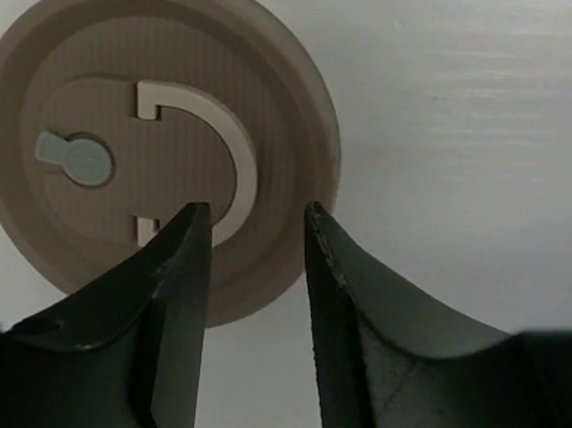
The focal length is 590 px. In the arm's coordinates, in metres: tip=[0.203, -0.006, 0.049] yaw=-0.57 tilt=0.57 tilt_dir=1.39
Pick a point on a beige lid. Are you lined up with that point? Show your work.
Beige lid: pixel (145, 93)
Where the gripper would land: (275, 183)
Error right in the image ~ -0.038 m
Error up in the image ~ 0.026 m
Image right, in the arm's axes = (cos(yaw), sin(yaw)) = (cos(-0.57), sin(-0.57)) = (0.842, -0.540)
Image up, in the arm's axes = (-sin(yaw), cos(yaw)) = (0.540, 0.842)
Move = error right * image right + error up * image up = -0.038 * (0.842, -0.540) + 0.026 * (0.540, 0.842) = (-0.018, 0.042) m
New position = tip + move = (0.203, -0.006) + (-0.018, 0.042) = (0.185, 0.036) m
Length of the move = sqrt((-0.018)**2 + 0.042**2) = 0.046 m
Lined up (within 0.02 m)? 0.046 >= 0.02, so no
